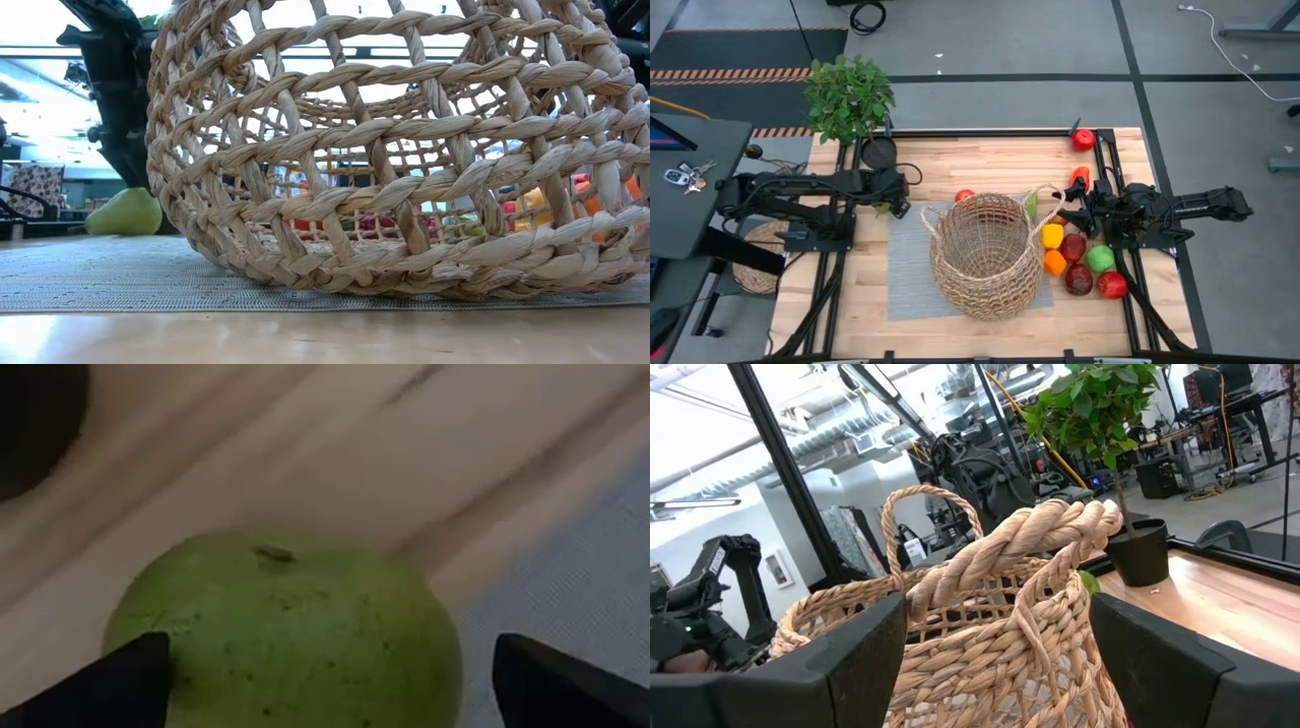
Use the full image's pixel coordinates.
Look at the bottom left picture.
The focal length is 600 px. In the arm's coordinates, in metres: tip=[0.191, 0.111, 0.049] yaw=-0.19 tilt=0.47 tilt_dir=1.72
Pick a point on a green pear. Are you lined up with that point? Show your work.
Green pear: pixel (294, 677)
Where the gripper would land: (343, 666)
Gap right in the picture ≈ -0.009 m
Gap up in the picture ≈ -0.002 m
Picture right, in the arm's axes = (cos(yaw), sin(yaw)) = (cos(-0.19), sin(-0.19)) = (0.982, -0.189)
Picture up, in the arm's axes = (-sin(yaw), cos(yaw)) = (0.189, 0.982)
Move = gap right × picture right + gap up × picture up = -0.009 × (0.982, -0.189) + (-0.002) × (0.189, 0.982) = (-0.009, 0.000) m
New position = tip + move = (0.191, 0.111) + (-0.009, 0.000) = (0.182, 0.111) m
Distance to move = √((-0.009)² + 0.000²) = 0.009 m
Lined up (within 0.02 m)? 0.009 < 0.02, so yes
